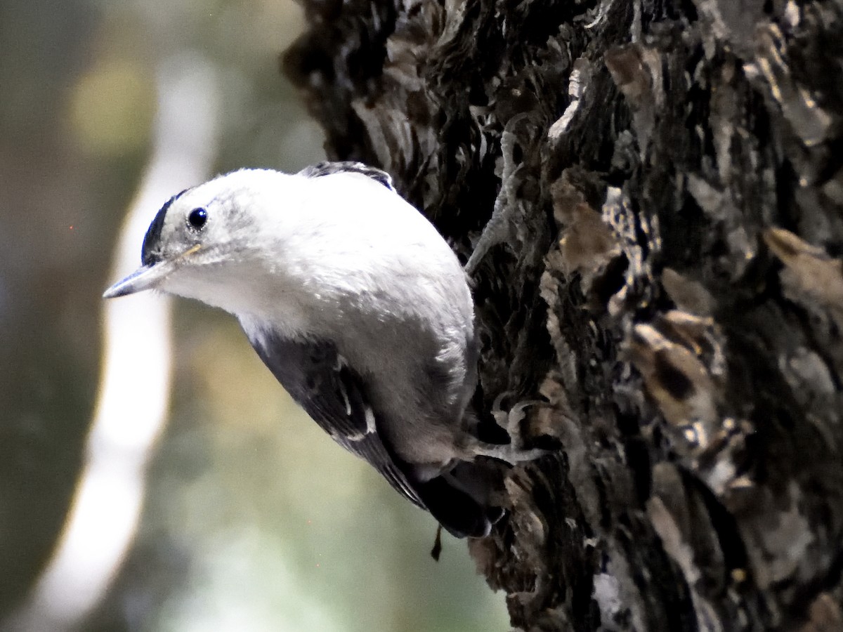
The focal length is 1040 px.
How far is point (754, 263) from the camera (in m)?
0.182
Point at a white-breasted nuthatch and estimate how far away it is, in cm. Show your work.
Location: (343, 317)
Edges: (215, 180), (498, 517)
Size in the image = sqrt((498 - 215)**2 + (517 - 180)**2) = 440 px
True size ~ 10.7 cm
Distance from the camera = focal length * true size / size in the image = 1040 * 10.7 / 440 = 25.3 cm
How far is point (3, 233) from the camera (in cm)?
37.0
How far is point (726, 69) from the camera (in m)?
0.187
